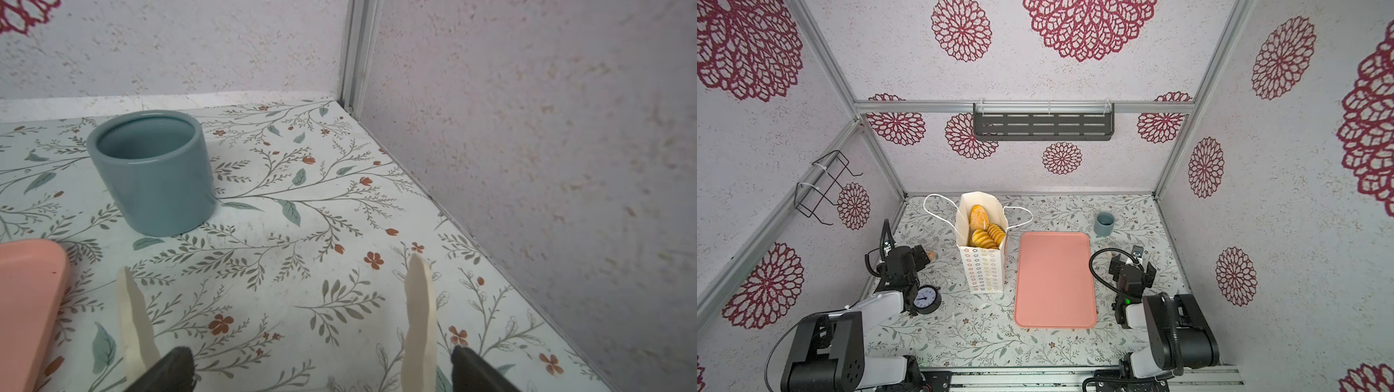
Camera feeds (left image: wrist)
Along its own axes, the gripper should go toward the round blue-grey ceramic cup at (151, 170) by 0.114 m left and 0.027 m up.
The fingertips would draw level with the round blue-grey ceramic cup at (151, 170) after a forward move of 0.114 m.
